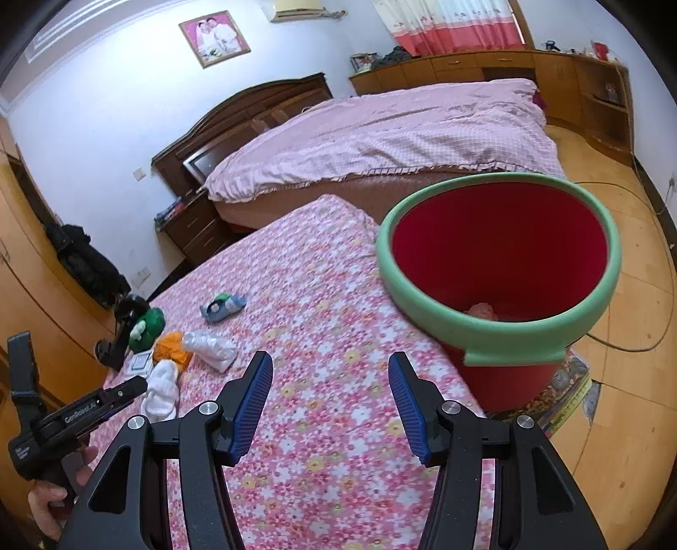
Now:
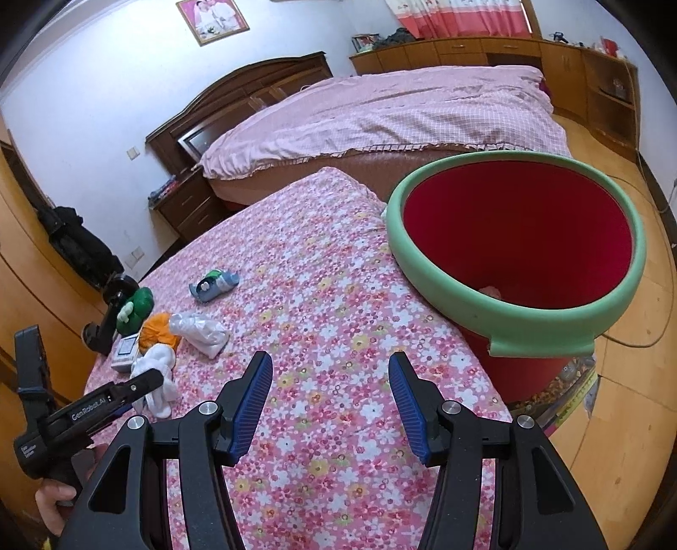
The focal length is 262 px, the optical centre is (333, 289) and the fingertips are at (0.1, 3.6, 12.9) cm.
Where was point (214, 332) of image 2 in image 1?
[224, 349]
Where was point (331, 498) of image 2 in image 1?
[326, 489]
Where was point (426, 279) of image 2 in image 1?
[408, 301]
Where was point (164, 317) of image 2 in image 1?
[177, 335]
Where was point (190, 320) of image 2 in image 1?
[202, 338]
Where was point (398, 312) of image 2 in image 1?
[384, 329]
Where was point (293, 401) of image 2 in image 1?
[294, 407]
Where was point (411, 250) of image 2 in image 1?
[396, 275]
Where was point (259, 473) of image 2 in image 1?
[264, 470]
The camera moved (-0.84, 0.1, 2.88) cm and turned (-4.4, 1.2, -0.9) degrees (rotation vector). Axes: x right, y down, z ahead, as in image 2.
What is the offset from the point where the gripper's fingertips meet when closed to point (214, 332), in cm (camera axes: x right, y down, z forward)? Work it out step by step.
In image 1: (224, 349)
Lens distortion: small
Without the rotation = (224, 349) rotated by (4.4, -1.2, 0.9) degrees = (218, 327)
Disparity in y = 327 − 332 = -5 px, too small to triangulate
Estimated depth ≈ 22.0 cm
Right of the camera ≈ -10.9 cm
Down from the camera ≈ 4.0 cm
From the fingertips = (right, down, depth) − fingertips = (-10.9, 4.0, 22.0) − (0.1, 3.6, 12.9) = (-11.0, 0.4, 9.1) cm
Between the fingers? no
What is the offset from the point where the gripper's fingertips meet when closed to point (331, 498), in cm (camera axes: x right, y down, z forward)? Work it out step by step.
In image 1: (326, 489)
Lens distortion: too large to triangulate
Estimated depth ≈ 11.3 cm
Right of the camera ≈ -0.1 cm
Down from the camera ≈ 11.8 cm
From the fingertips = (right, down, depth) − fingertips = (-0.1, 11.8, 11.3) − (0.1, 3.6, 12.9) = (-0.2, 8.2, -1.6) cm
Between the fingers? no
